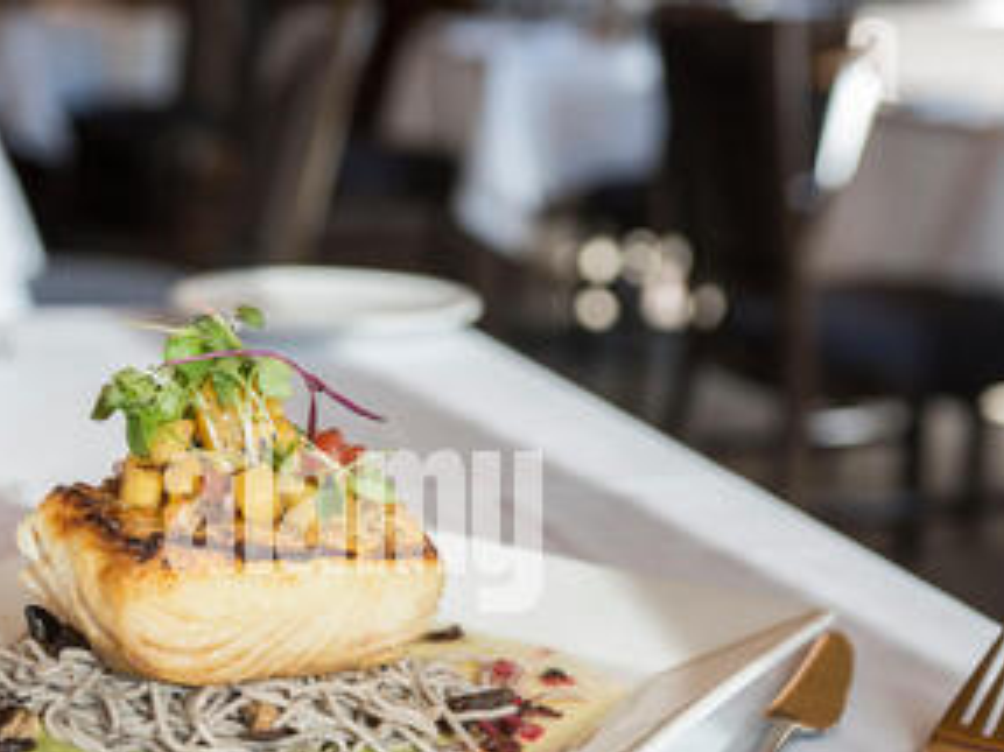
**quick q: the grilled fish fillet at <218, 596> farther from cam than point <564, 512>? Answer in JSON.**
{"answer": false}

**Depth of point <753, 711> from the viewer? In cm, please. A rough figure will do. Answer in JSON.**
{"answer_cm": 65}

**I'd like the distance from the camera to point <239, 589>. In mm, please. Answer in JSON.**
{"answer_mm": 616}

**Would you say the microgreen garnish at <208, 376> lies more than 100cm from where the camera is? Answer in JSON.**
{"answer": false}

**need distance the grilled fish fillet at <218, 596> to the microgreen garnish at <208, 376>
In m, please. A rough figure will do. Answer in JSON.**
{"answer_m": 0.07}

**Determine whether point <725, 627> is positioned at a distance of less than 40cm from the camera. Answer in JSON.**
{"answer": false}

